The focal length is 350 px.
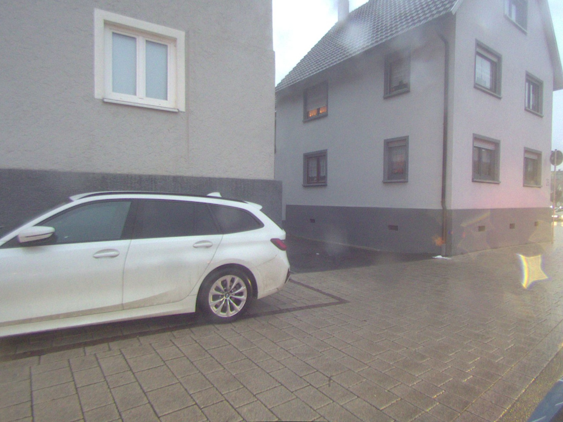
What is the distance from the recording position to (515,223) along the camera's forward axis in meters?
12.4

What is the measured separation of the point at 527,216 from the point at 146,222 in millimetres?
14018

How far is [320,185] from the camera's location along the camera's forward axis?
14689 mm

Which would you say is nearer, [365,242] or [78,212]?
[78,212]

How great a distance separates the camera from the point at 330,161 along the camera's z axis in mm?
14128

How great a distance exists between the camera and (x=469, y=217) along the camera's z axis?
33.5 feet

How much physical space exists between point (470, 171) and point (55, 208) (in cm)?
1051

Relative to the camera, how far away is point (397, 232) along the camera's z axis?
11336mm

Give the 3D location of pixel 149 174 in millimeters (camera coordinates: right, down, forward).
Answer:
(-2112, -566, 5632)

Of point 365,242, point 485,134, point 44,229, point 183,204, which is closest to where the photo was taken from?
point 44,229

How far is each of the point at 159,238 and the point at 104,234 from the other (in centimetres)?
52

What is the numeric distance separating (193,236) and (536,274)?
7.50 meters

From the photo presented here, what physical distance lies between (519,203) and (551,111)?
4.78 m

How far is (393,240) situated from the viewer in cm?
1148

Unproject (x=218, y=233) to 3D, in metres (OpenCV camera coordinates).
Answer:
(-0.73, 0.25, 4.06)

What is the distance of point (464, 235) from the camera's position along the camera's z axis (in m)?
10.1

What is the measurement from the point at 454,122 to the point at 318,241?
5977 mm

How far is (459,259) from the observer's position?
9080 mm

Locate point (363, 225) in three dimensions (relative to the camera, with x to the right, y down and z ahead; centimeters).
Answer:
(298, 53, 1260)

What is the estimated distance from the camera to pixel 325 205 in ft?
46.9

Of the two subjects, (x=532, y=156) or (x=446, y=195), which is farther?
(x=532, y=156)

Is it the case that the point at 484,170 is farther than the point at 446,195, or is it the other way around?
the point at 484,170

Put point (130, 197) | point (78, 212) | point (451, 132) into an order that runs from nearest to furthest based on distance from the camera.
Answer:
point (78, 212) → point (130, 197) → point (451, 132)
